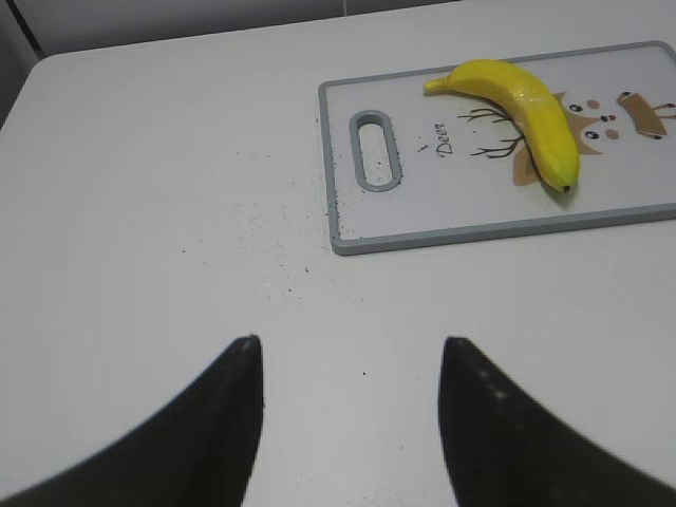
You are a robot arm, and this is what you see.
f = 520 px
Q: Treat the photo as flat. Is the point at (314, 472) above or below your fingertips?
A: below
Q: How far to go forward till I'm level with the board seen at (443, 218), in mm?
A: 306 mm
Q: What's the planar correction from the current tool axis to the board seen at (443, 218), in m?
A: right by 0.080 m, down by 0.063 m
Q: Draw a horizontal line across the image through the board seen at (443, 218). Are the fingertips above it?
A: no
